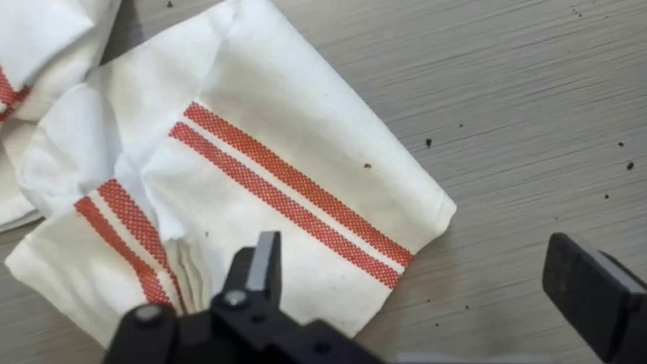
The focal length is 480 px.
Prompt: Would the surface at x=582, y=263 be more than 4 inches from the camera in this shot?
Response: yep

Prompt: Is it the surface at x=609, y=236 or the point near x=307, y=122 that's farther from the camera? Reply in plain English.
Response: Farther: the surface at x=609, y=236

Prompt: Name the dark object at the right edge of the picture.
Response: A black gripper finger

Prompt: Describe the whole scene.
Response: White cloths with red stripes lie on a grey, streaked surface, one folded near the middle and another partly visible at the upper left. Small dark crumbs are scattered around. Black gripper parts show at the bottom and right edges.

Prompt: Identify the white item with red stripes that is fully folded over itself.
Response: A folded cloth towel

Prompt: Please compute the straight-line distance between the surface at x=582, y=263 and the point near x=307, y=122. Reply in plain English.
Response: Close to 5.1 inches.

